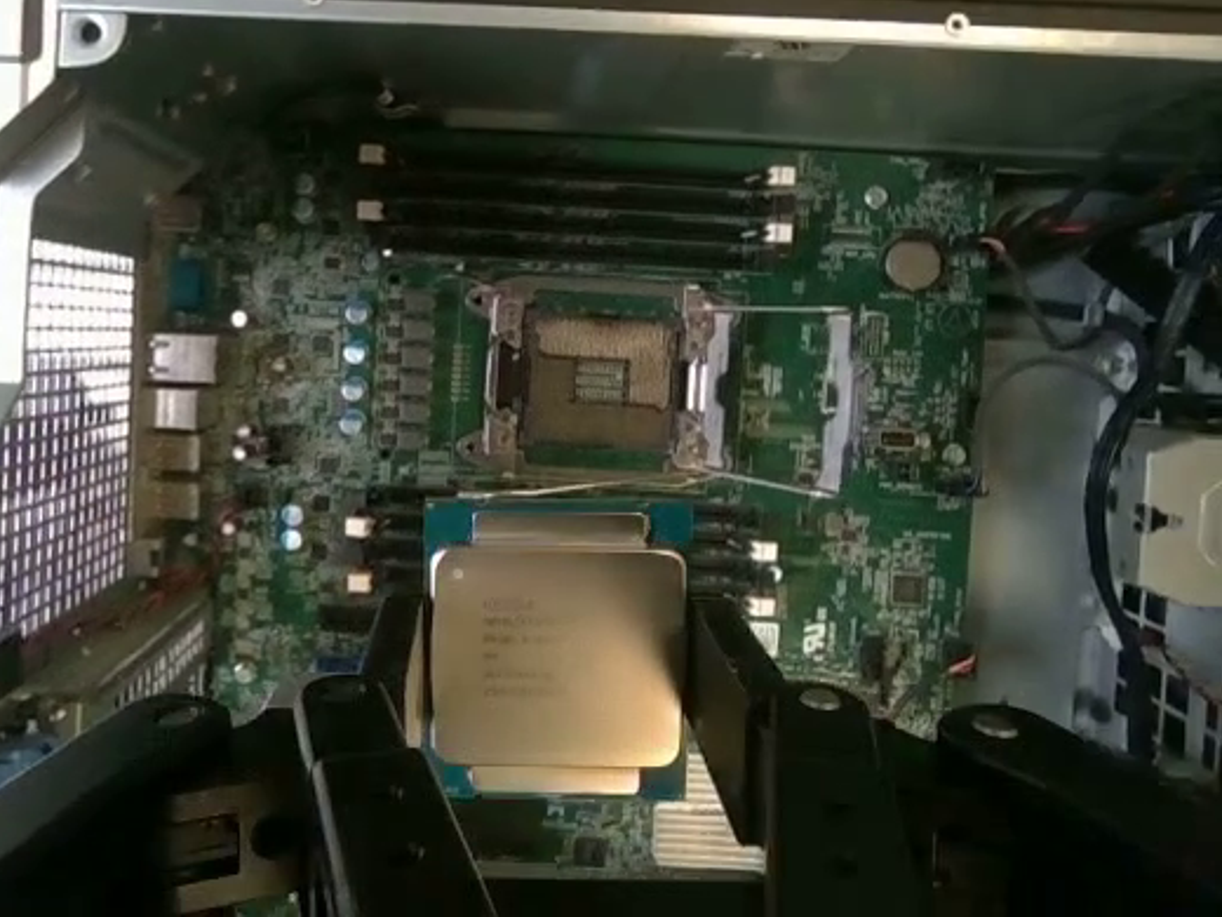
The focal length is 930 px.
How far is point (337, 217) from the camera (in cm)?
35.4
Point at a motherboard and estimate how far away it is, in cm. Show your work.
Position in the image: (724, 330)
Endpoints: (159, 415), (971, 435)
Span in pixels = √((971 − 159)² + (435 − 415)²) = 812 px
True span ≈ 30.2 cm
Distance from the camera = focal length × true span / span in pixels = 930 × 30.2 / 812 = 34.6 cm
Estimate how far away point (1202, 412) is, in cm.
30.0
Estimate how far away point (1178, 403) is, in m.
0.318
